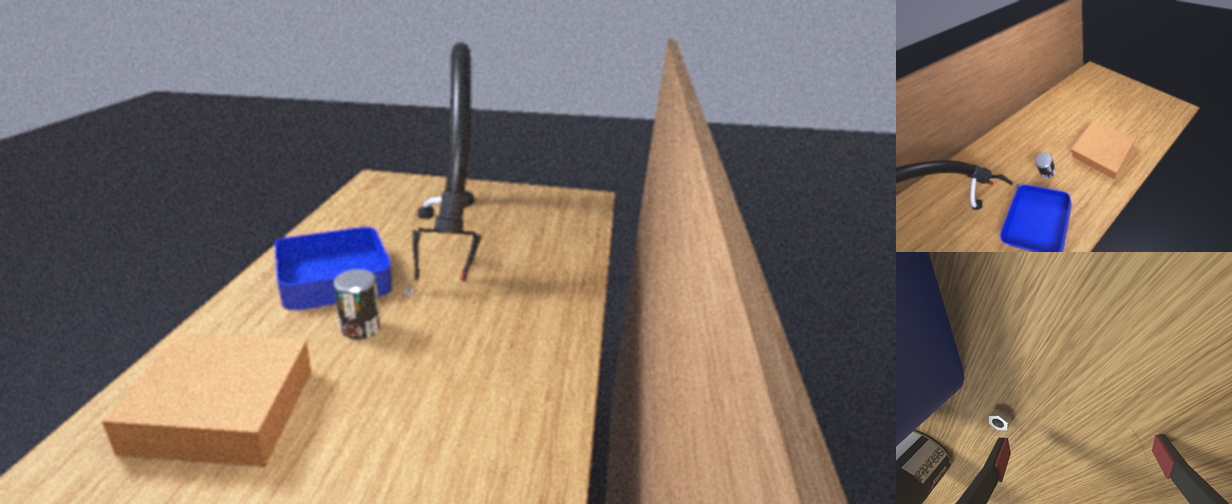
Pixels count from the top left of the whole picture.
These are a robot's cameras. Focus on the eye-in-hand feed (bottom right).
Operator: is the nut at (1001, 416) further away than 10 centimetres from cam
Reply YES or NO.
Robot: YES.
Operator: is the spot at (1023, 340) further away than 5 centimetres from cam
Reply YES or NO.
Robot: YES.
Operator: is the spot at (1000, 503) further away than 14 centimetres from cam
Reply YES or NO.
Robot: YES.
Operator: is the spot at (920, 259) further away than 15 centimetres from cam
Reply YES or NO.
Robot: NO.
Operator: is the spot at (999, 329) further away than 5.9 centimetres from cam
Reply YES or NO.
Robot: YES.
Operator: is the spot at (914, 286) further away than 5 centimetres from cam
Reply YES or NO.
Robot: YES.
